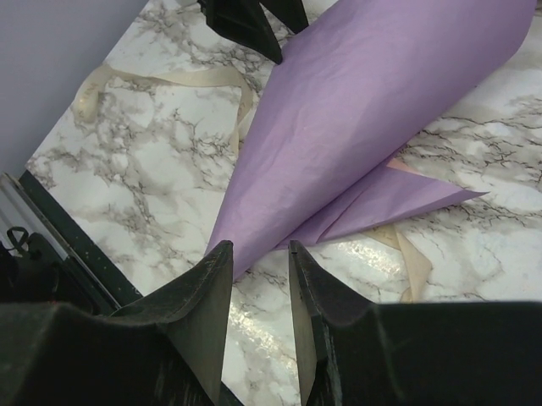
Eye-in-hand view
[request] After turning this image 90 degrees to the left, is the lilac paper cone at pixel (378, 67) in the bottom or top half?
[reply] top
[request] If objects in the photo were listed from top to bottom, which of the lilac paper cone at pixel (378, 67) or the cream ribbon at pixel (418, 266) would come earlier?
[reply] the lilac paper cone
[request] If I push the lilac paper cone at pixel (378, 67) from its right side, will it move away from the centre or toward the centre of the photo?
[reply] toward the centre
